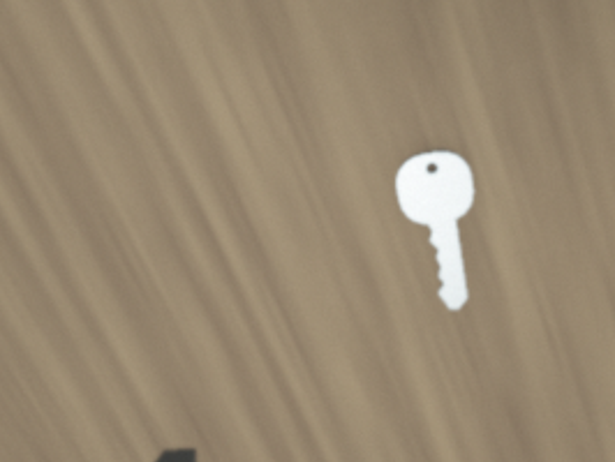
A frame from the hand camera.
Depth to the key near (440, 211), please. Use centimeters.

Roughly 22.0 cm.

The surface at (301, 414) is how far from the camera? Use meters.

Looks like 0.257 m.

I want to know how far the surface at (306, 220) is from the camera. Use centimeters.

22.8 cm from the camera.

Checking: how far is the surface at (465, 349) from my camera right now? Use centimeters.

24.2 cm or so.

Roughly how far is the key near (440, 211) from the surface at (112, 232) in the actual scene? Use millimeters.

About 98 mm, straight-line.

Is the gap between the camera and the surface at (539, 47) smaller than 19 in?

Yes.

